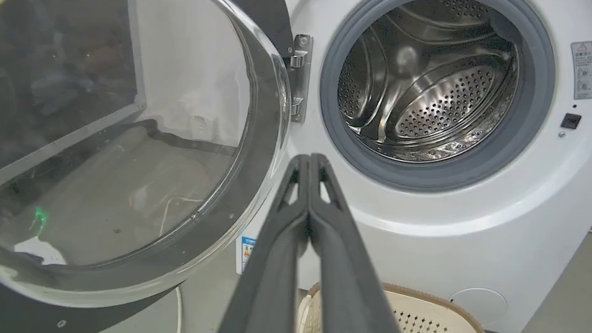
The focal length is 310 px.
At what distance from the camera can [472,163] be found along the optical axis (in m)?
0.486

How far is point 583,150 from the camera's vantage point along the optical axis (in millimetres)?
414

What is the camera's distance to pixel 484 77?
0.728 m

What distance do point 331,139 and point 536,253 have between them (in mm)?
403

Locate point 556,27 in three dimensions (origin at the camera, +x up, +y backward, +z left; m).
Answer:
(0.181, -0.359, -0.341)

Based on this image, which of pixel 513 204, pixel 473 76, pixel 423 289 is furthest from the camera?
pixel 473 76

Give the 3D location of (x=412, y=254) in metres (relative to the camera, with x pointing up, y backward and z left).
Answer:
(-0.163, -0.561, -0.213)

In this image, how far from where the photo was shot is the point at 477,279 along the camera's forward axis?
55.5 cm

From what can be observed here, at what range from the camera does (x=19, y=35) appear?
0.766 feet

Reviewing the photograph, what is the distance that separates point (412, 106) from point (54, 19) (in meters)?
0.767

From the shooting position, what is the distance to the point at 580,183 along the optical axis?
427mm

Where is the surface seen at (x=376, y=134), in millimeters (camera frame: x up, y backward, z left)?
(91, -879, -233)

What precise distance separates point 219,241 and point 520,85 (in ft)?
1.502

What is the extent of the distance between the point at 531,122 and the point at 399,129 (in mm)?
442

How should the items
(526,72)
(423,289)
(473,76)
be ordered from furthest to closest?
(473,76), (423,289), (526,72)

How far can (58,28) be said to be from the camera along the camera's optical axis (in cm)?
25.1

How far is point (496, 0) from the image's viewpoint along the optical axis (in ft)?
1.179

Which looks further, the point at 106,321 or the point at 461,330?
the point at 461,330

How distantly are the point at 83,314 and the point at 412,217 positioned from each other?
47.7 centimetres

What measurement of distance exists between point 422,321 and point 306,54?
50.5cm

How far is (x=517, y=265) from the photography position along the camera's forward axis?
0.522 m

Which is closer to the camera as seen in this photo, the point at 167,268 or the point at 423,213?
the point at 167,268
